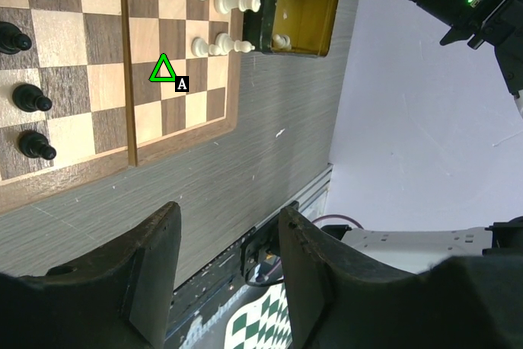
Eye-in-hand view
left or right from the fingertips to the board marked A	left
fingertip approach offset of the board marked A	145 mm
